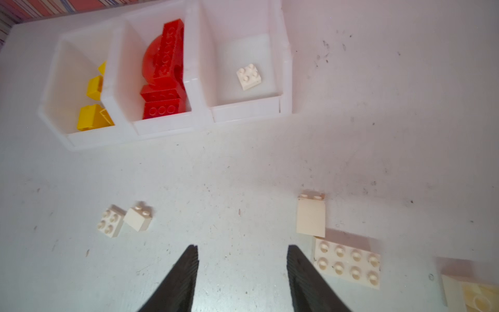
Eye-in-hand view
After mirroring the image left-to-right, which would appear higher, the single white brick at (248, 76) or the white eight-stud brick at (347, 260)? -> the single white brick
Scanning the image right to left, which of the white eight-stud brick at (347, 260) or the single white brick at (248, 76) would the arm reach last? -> the single white brick
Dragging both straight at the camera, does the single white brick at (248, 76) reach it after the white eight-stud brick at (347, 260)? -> yes
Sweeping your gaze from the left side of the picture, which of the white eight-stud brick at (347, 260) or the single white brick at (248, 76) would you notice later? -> the white eight-stud brick
